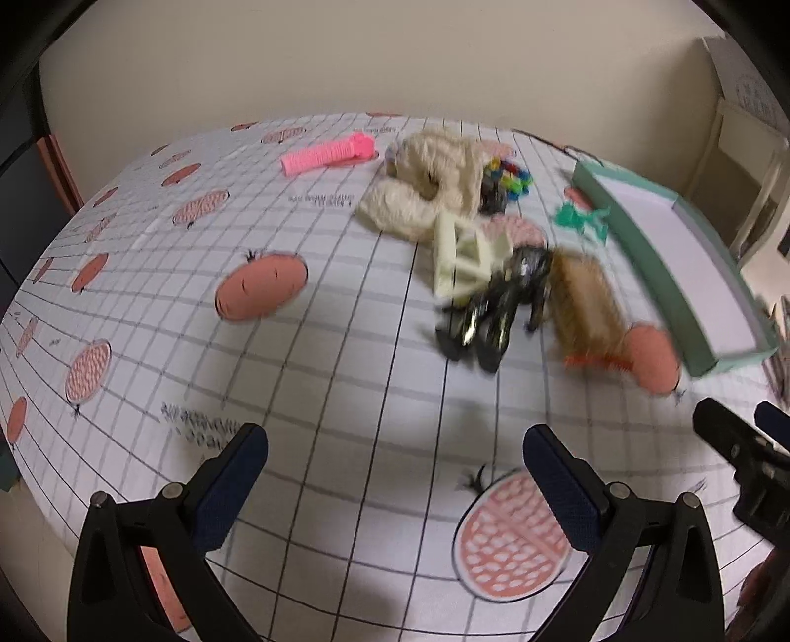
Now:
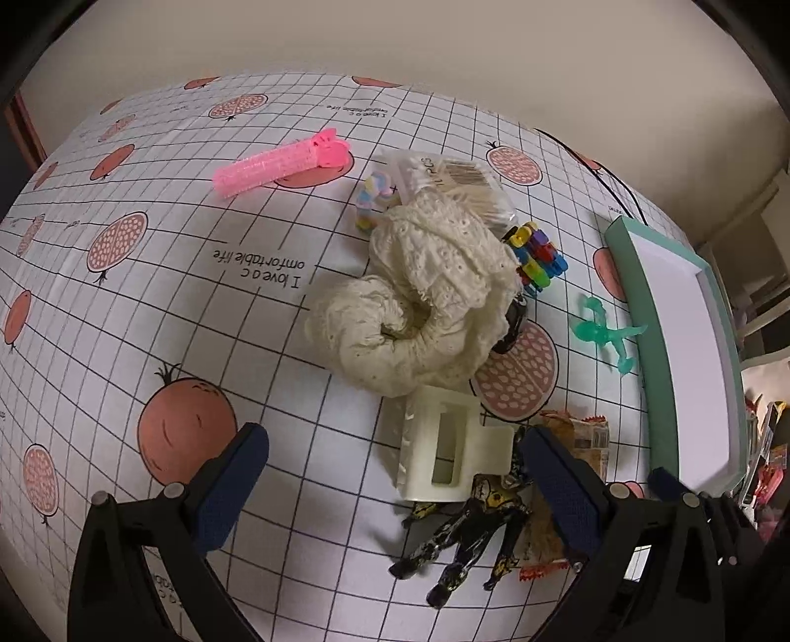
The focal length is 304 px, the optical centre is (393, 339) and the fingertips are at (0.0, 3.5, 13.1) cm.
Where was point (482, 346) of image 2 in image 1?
[472, 190]
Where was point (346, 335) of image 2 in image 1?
[388, 194]
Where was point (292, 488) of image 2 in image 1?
[350, 300]
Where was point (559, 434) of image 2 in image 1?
[556, 266]
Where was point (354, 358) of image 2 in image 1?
[395, 202]
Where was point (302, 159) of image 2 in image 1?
[344, 149]
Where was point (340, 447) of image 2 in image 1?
[388, 273]
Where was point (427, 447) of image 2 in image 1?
[449, 238]
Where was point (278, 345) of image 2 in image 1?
[339, 230]
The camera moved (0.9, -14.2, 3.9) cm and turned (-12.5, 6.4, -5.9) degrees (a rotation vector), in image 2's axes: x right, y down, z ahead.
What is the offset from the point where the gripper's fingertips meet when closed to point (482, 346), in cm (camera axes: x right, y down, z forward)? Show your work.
In image 1: (472, 190)
Lens distortion: too large to triangulate
Depth ~ 13.0 cm
Right of the camera = (x - centre x) * depth / focal length = (482 - 393) * 13.0 / 304 = 3.8 cm
Down from the camera = (y - centre y) * depth / focal length = (346 - 339) * 13.0 / 304 = 0.3 cm
Offset = (right, down, depth) - fingertips = (3.8, 0.3, 13.0) - (0.0, 3.5, 13.1) = (3.8, -3.2, -0.1) cm
Between the fingers? no
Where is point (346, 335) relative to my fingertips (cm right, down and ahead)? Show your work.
In image 1: (388, 194)
Lens distortion: too large to triangulate
Depth ~ 13.1 cm
Right of the camera = (x - centre x) * depth / focal length = (346 - 393) * 13.1 / 304 = -2.0 cm
Down from the camera = (y - centre y) * depth / focal length = (335 - 339) * 13.1 / 304 = -0.2 cm
Offset = (right, down, depth) - fingertips = (-2.0, -0.2, 13.1) - (0.0, 3.5, 13.1) = (-2.0, -3.7, 0.0) cm
Between the fingers? no
